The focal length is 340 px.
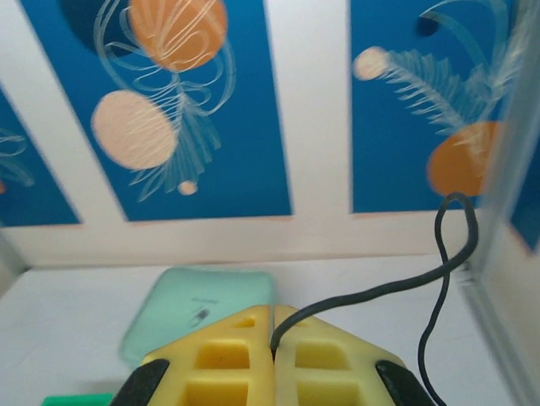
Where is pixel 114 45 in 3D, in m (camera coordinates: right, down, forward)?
(-0.270, -0.273, 0.573)

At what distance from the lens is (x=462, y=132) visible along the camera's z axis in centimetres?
59.1

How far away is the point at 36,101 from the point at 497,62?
32.65 inches

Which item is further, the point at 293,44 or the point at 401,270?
the point at 401,270

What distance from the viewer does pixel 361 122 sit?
602 millimetres

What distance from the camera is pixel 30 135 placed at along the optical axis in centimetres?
70.3

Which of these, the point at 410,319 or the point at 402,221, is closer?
the point at 410,319

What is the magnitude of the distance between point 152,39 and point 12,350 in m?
0.71

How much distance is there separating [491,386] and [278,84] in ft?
1.97

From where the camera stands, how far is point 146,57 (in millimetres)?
579

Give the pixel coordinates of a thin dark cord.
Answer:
(445, 269)

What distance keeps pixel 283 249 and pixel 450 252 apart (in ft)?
1.26

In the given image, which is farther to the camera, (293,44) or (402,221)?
(402,221)

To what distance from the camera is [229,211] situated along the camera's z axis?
76.4 cm

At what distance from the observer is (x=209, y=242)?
32.60 inches

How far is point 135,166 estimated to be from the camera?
72.1 centimetres

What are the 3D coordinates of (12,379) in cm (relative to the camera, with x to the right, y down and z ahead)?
(-51.4, 35.1, 65.8)

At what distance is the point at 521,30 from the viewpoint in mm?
490
